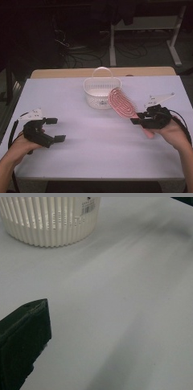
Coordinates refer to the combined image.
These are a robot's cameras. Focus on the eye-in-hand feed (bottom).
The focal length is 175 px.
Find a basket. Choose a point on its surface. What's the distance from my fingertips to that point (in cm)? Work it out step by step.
Where the fingertips would meet: at (134, 305), depth ≈ 11.4 cm
Basket: at (47, 219), depth ≈ 22.0 cm
Ahead = object depth - fingertip depth = 22.0 - 11.4 = 10.6 cm
Right of the fingertips ≈ -10.1 cm
Down from the fingertips ≈ -10.2 cm
Distance = √(ahead² + right² + down²) = √(10.6² + (-10.1)² + (-10.2)²) = 17.8 cm
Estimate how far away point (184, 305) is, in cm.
24.3
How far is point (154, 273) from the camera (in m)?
0.275
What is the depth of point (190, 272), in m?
0.299
